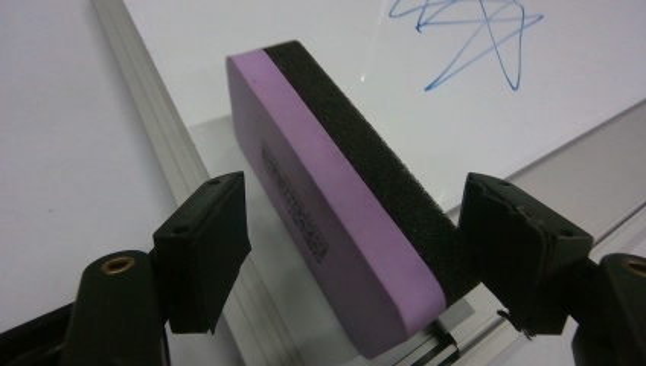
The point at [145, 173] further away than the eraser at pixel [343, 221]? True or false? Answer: true
